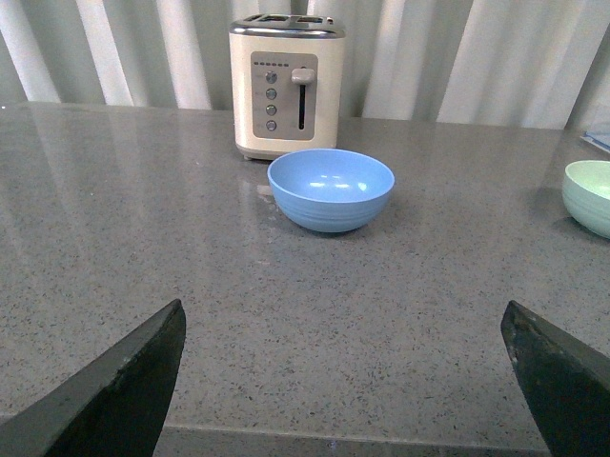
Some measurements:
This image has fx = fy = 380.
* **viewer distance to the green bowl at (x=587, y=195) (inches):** 15.5
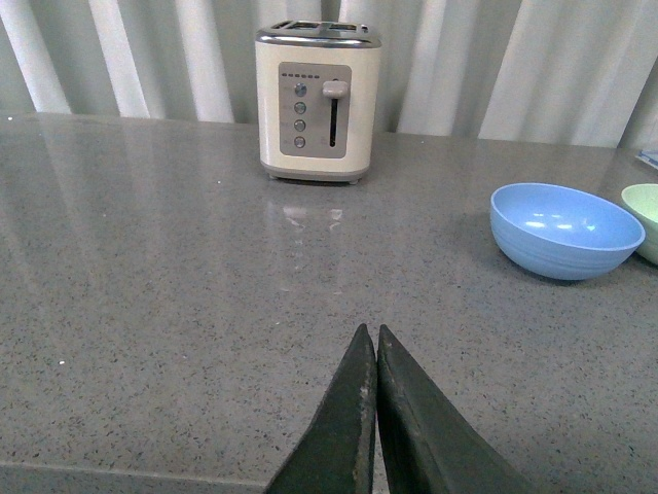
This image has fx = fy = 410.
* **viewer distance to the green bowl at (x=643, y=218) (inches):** 15.3
